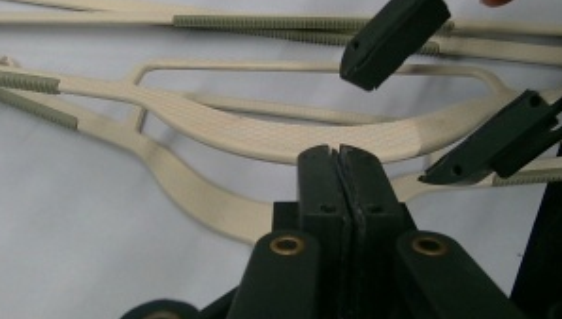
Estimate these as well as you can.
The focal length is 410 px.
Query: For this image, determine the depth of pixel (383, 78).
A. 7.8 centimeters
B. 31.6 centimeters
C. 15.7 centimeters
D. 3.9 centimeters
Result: C
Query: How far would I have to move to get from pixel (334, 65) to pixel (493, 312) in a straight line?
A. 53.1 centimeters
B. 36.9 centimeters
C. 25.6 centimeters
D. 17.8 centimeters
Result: D
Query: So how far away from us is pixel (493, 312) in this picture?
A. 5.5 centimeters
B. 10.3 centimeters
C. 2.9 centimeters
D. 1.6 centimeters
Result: A
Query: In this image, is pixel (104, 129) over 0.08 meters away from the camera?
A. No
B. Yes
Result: B
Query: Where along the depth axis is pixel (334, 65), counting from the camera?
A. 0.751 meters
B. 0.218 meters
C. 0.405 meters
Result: B
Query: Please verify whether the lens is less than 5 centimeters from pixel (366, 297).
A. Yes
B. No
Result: B
